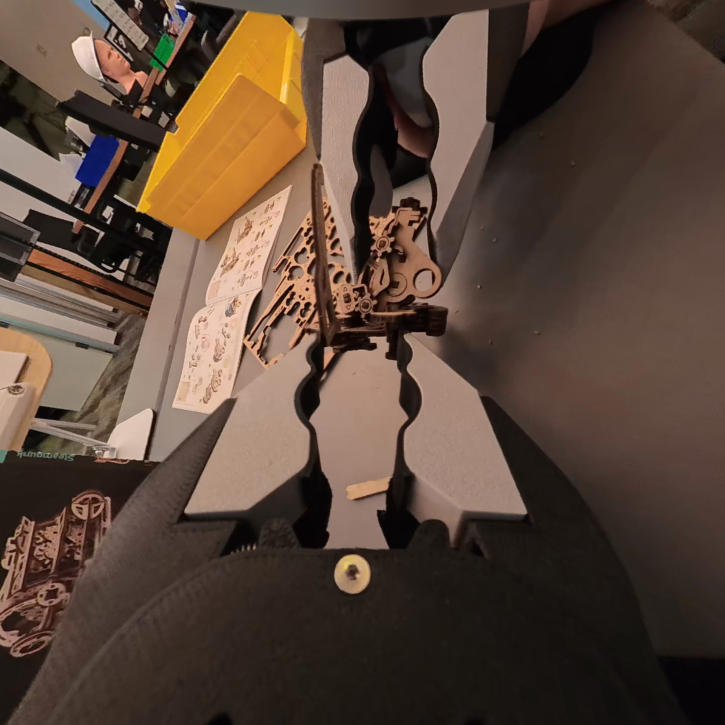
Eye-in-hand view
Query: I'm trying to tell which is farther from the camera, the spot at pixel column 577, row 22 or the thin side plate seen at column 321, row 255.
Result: The spot at pixel column 577, row 22
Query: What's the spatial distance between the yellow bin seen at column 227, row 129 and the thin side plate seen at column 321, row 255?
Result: ~38.3 cm
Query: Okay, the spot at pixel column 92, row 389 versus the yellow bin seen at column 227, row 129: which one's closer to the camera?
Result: The yellow bin seen at column 227, row 129
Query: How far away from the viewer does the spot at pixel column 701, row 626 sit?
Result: ~10.0 cm
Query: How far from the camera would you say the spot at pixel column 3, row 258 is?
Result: ~176.9 cm
